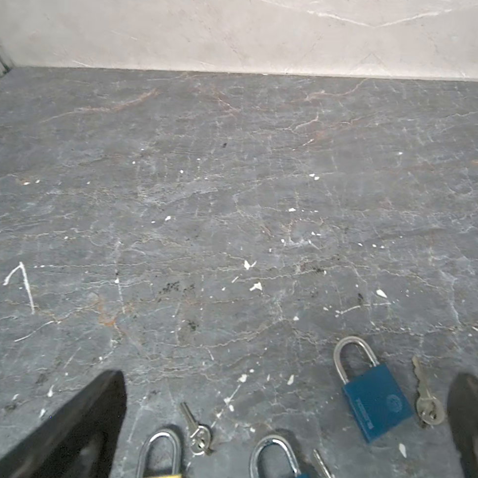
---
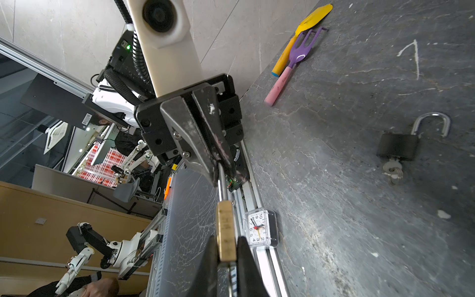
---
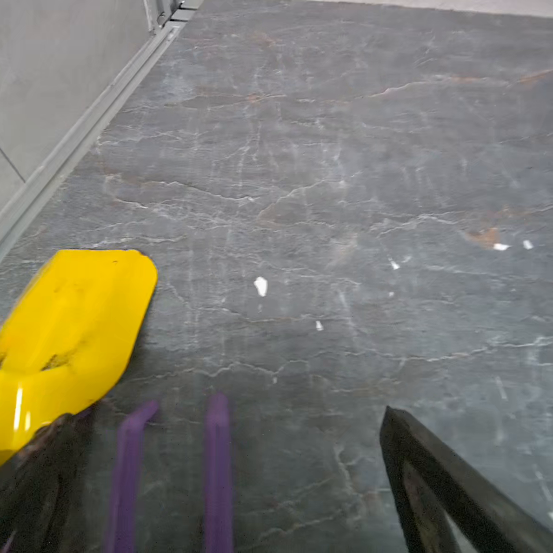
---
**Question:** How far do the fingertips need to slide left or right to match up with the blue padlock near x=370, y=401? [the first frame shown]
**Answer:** 5.9cm to the right

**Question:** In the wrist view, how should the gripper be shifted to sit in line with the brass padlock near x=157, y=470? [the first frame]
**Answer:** 8.7cm to the left and 16.8cm down

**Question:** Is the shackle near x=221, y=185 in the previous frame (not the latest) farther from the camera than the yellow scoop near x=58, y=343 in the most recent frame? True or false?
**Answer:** false

